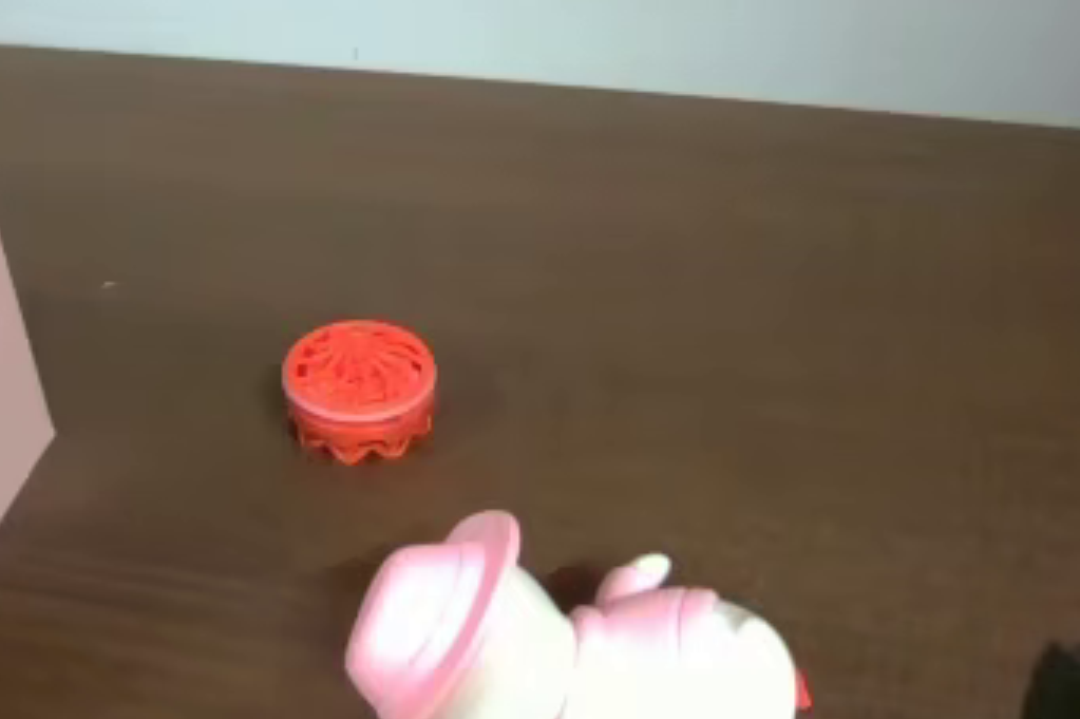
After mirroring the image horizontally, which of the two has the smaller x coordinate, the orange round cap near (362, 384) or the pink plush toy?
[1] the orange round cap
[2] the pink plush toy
2
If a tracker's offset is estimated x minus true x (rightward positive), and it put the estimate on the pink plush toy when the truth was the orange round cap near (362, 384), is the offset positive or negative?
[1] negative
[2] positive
2
